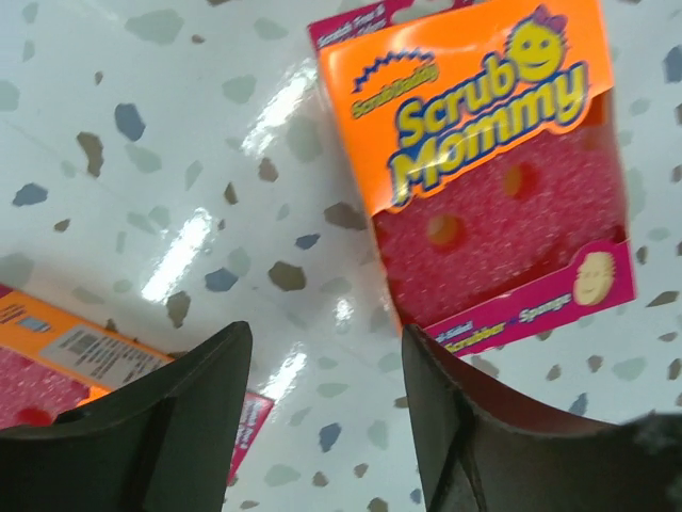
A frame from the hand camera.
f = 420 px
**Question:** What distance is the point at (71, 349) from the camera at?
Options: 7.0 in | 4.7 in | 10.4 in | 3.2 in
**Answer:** 7.0 in

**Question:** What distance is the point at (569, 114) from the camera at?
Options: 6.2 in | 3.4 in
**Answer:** 6.2 in

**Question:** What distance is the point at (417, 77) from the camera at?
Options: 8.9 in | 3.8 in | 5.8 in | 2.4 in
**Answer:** 5.8 in

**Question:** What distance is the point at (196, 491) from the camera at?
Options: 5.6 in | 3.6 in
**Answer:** 3.6 in

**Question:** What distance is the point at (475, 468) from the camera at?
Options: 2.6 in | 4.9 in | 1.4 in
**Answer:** 2.6 in

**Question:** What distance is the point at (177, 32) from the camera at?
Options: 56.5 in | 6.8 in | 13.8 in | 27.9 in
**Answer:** 6.8 in

